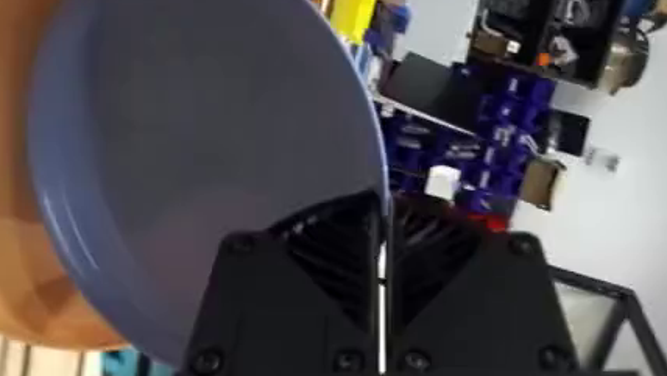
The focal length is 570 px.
So how far is the spot at pixel (504,30) from the spot at pixel (582,127) (feet)? ~2.8 feet
What's the camera's distance to the spot at pixel (504,30) (feet)? ~11.4 feet
The spot at pixel (582,127) is how far from the camera (feet)? ~12.1 feet
At what distance from the camera does the spot at pixel (374,35) appear (feet)? ~6.4 feet
Along the camera's viewing axis, how much farther is the spot at pixel (649,256) than the spot at pixel (624,31) (feet)? ~1.8 feet
what depth is the spot at pixel (599,269) at
Measure in feet. ~13.3 feet
Work out how far the spot at pixel (578,228) is from the camera's viewpoint. Measure in feet. ~13.1 feet
